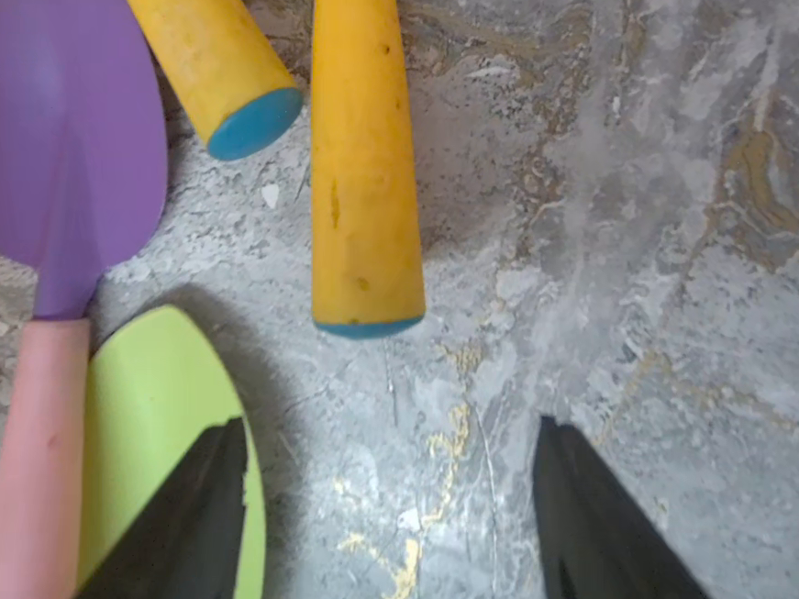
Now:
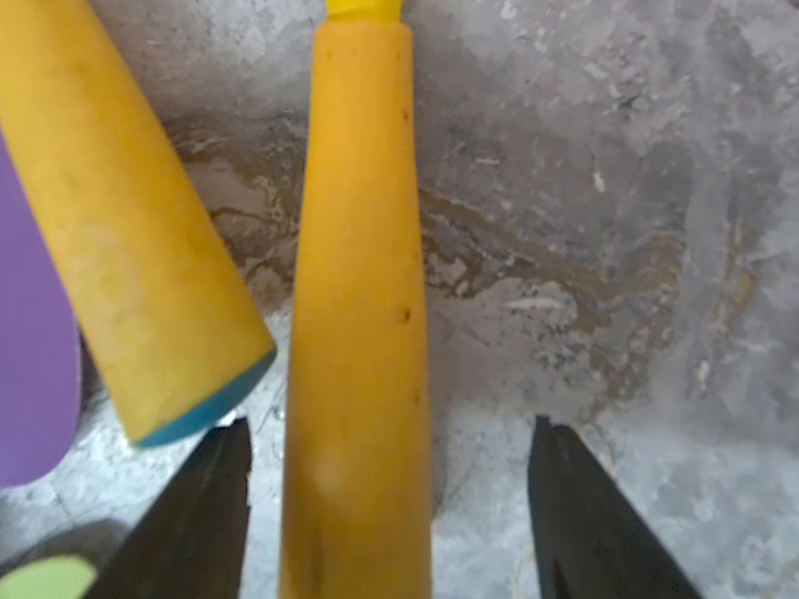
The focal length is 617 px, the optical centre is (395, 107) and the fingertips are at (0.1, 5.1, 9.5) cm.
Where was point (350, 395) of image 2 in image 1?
[350, 97]
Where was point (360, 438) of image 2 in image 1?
[358, 121]
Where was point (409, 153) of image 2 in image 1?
out of view
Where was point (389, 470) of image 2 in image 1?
[380, 142]
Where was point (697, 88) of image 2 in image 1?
out of view
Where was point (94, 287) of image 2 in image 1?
[179, 41]
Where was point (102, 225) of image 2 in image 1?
[182, 3]
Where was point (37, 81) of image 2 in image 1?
out of view
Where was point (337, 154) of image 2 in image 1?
out of view
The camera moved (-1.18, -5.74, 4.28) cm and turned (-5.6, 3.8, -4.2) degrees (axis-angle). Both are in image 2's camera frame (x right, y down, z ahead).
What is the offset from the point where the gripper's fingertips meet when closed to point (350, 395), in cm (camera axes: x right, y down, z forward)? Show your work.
In image 1: (350, 97)
Lens distortion: small
With the camera's turn undone = (350, 97) rotated by (5.6, -3.8, 4.2) degrees = (311, 31)
Disparity in y = 31 - 395 = -364 px
Pixels from centre = 31 - 107 = -76 px
Depth = (focal length * move down - pixels from centre * move ahead) / disparity = (617 * (-5.74) - (-76) * 4.28) / (-364) = (-3541.58 - (-325.28)) / (-364) = -3216.3 / (-364) = 8.8 cm
Right of the camera ≈ -0.6 cm
Down from the camera ≈ 3.9 cm
From the fingertips = (right, down, depth) - fingertips = (-0.6, 3.9, 8.8) - (0.1, 5.1, 9.5) = (-0.7, -1.2, -0.7) cm
Between the fingers? maybe
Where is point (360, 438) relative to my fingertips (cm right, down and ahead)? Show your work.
In image 1: (358, 121)
Lens distortion: small
With the camera's turn undone = (358, 121) rotated by (5.6, -3.8, 4.2) degrees = (318, 56)
Disparity in y = 56 - 438 = -382 px
Pixels from centre = 56 - 107 = -51 px
Depth = (focal length * move down - pixels from centre * move ahead) / disparity = (617 * (-5.74) - (-51) * 4.28) / (-382) = (-3541.58 - (-218.28)) / (-382) = -3323.3 / (-382) = 8.7 cm
Right of the camera ≈ -0.5 cm
Down from the camera ≈ 4.4 cm
From the fingertips = (right, down, depth) - fingertips = (-0.5, 4.4, 8.7) - (0.1, 5.1, 9.5) = (-0.6, -0.7, -0.8) cm
Between the fingers? maybe
